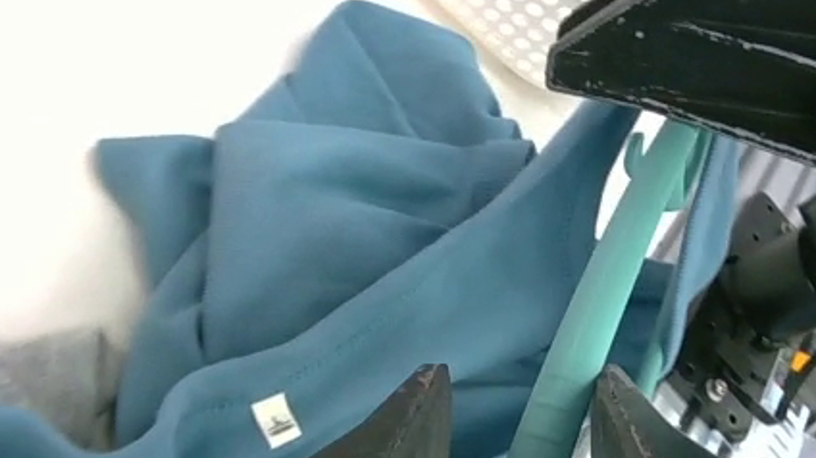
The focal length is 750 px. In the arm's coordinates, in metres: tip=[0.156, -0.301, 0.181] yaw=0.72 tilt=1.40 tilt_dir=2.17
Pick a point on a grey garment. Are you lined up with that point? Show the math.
Grey garment: pixel (60, 378)
Going straight down, the gripper lands at: (516, 384)
Error right in the image ≈ -0.072 m
Error up in the image ≈ 0.033 m
Image right, in the arm's axes = (cos(yaw), sin(yaw)) = (cos(0.72), sin(0.72)) = (0.752, 0.659)
Image up, in the arm's axes = (-sin(yaw), cos(yaw)) = (-0.659, 0.752)
Move = error right × image right + error up × image up = -0.072 × (0.752, 0.659) + 0.033 × (-0.659, 0.752) = (-0.076, -0.023) m
Goal = tip + move = (0.156, -0.301) + (-0.076, -0.023) = (0.080, -0.324) m
Distance to move = √((-0.076)² + (-0.023)²) = 0.079 m
Lined up (within 0.02 m)? 0.079 ≥ 0.02, so no
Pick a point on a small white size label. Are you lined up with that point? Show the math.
Small white size label: pixel (278, 422)
Going straight down, the gripper lands at: (516, 384)
Error right in the image ≈ -0.011 m
Error up in the image ≈ 0.021 m (measured parallel to the ground, though from here the point appears below the landing spot)
Image right, in the arm's axes = (cos(yaw), sin(yaw)) = (cos(0.72), sin(0.72)) = (0.752, 0.659)
Image up, in the arm's axes = (-sin(yaw), cos(yaw)) = (-0.659, 0.752)
Move = error right × image right + error up × image up = -0.011 × (0.752, 0.659) + 0.021 × (-0.659, 0.752) = (-0.022, 0.009) m
Goal = tip + move = (0.156, -0.301) + (-0.022, 0.009) = (0.134, -0.292) m
Distance to move = √((-0.022)² + 0.009²) = 0.024 m
Lined up (within 0.02 m)? 0.024 ≥ 0.02, so no
